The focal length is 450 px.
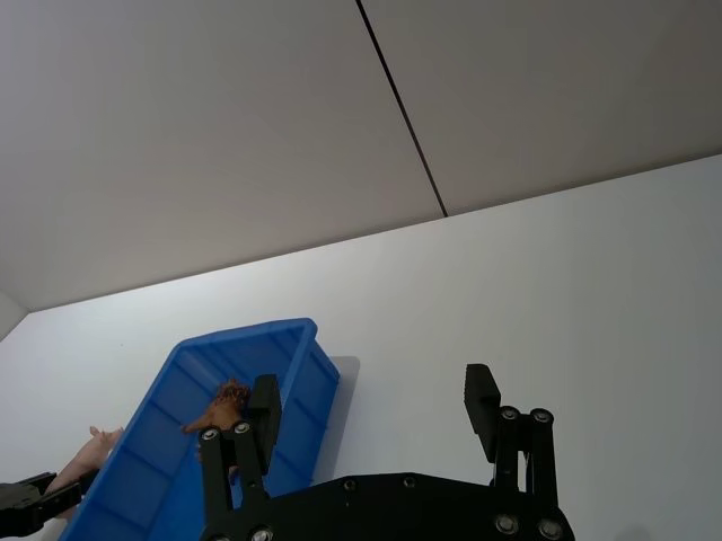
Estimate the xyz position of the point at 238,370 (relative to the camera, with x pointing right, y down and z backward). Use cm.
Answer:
(-13.3, 10.7, -47.2)

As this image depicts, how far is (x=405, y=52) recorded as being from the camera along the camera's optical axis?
1.516 feet

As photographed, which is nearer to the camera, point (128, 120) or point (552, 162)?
point (552, 162)

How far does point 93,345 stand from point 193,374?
0.342 metres

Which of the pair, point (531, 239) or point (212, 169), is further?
point (212, 169)

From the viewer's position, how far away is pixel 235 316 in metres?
0.599

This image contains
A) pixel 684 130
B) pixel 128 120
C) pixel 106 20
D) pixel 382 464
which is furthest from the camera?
pixel 128 120

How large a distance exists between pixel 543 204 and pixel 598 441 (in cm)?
28.3

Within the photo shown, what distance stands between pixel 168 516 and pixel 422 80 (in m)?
0.495

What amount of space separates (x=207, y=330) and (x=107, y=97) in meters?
0.328

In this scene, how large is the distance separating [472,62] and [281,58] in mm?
210

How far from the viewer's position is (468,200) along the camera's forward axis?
555mm

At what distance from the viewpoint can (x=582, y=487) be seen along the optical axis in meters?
0.283

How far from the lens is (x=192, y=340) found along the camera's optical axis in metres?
0.463

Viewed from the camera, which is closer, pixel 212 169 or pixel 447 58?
pixel 447 58

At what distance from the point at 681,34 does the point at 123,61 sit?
23.15 inches

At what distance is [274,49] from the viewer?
0.490 m

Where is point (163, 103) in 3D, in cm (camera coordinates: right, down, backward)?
(-25.5, -21.3, -55.9)

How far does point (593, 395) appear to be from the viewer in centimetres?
32.4

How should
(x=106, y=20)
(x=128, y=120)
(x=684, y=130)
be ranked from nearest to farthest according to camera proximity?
1. (x=684, y=130)
2. (x=106, y=20)
3. (x=128, y=120)

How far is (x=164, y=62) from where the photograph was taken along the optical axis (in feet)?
1.699

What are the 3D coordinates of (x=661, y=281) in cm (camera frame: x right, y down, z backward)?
(25.5, 0.9, -37.5)

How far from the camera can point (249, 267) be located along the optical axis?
2.235 ft
